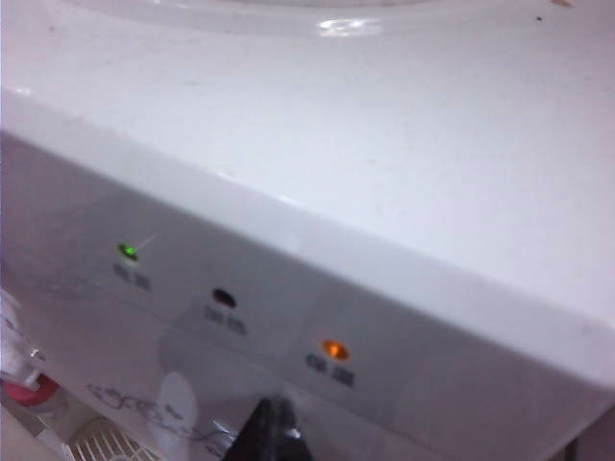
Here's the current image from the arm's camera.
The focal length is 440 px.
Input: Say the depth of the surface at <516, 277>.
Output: About 63 mm.
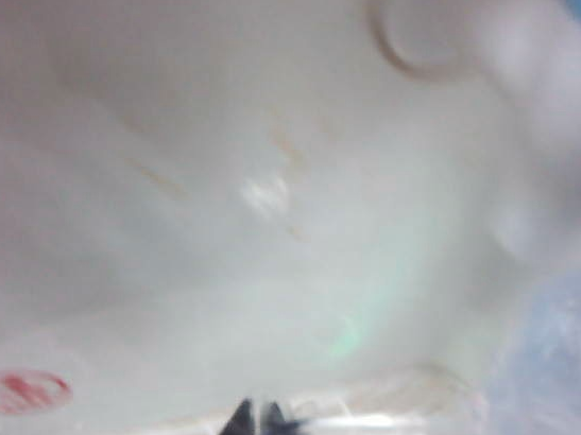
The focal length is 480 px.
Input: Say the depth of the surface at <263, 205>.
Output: About 112 mm.
